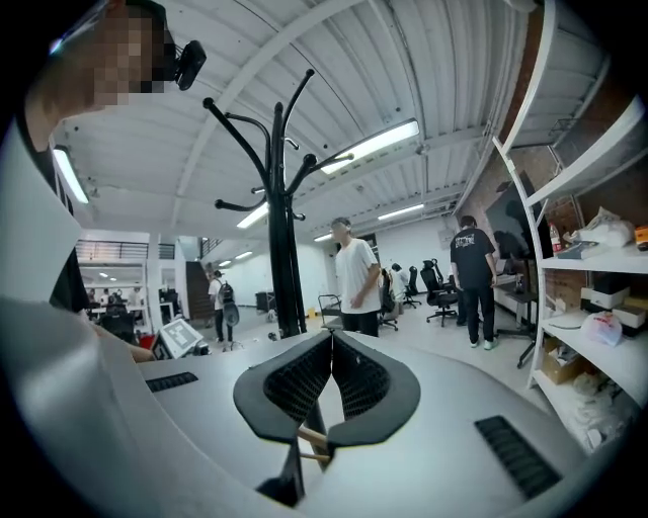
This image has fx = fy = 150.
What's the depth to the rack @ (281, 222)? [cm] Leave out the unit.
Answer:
29.7
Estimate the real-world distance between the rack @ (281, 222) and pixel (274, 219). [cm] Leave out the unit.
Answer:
1.6
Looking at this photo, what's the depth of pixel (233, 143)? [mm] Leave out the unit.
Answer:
1430
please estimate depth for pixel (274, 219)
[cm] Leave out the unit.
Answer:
29.5
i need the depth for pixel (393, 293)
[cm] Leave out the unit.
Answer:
265.0
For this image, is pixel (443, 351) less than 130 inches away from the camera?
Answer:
yes
